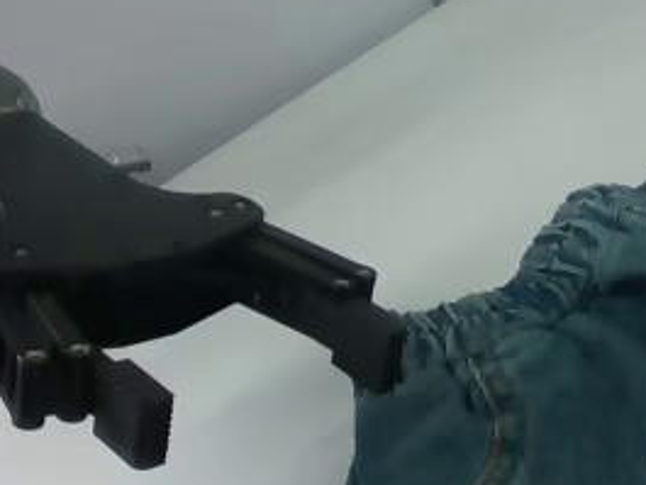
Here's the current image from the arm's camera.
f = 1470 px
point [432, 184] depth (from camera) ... 649mm
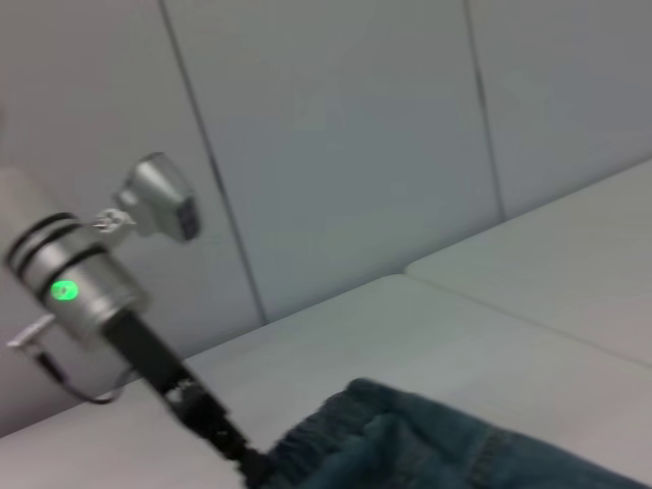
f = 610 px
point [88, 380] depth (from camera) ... 702mm
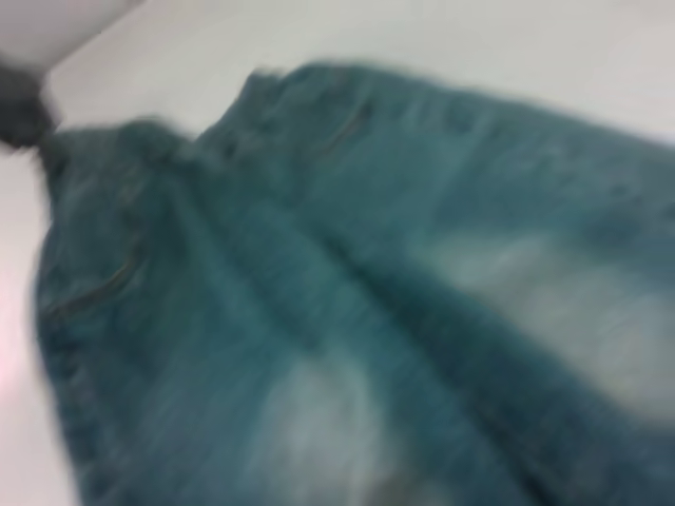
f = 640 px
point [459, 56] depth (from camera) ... 494mm
